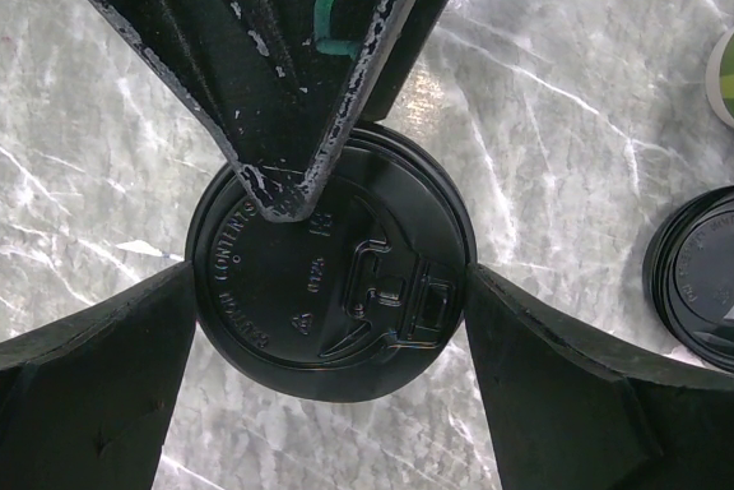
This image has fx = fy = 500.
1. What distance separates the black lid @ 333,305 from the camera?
Around 5.8 in.
